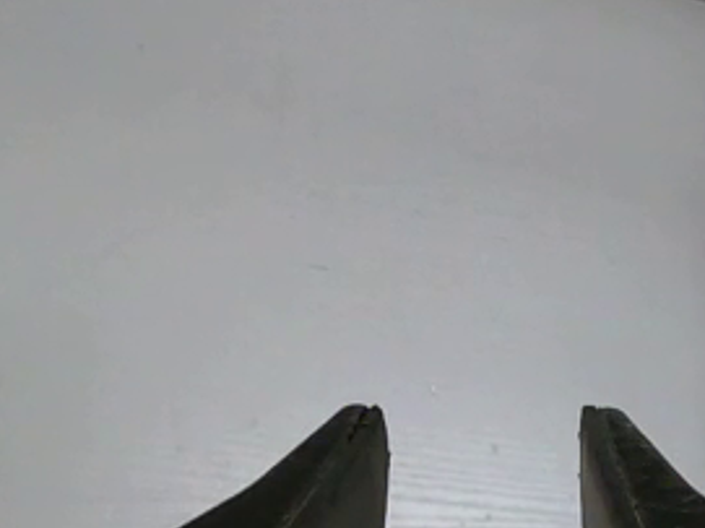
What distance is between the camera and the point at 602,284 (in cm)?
55.7

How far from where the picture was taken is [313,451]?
0.123 meters

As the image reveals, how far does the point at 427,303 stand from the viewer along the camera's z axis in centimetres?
51.6

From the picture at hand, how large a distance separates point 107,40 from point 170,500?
0.240m

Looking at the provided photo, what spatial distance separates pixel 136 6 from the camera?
557 mm

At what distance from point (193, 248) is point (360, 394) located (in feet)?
0.339

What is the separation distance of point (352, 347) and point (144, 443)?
0.350 ft

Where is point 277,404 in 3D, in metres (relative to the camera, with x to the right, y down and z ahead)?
(-0.033, 0.063, 0.467)

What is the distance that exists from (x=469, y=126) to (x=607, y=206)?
0.094 metres

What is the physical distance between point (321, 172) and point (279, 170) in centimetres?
2.2

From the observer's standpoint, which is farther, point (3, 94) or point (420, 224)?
point (420, 224)

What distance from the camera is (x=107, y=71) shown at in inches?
20.90

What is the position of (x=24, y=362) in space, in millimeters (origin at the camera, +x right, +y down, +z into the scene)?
(-133, 41, 444)

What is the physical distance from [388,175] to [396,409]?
0.135m

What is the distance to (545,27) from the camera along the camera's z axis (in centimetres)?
64.8

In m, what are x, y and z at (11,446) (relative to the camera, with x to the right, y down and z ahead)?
(-0.133, 0.073, 0.426)

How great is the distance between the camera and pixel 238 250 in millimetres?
501

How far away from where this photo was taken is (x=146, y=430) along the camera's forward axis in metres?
0.444

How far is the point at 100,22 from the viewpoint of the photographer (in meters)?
0.544
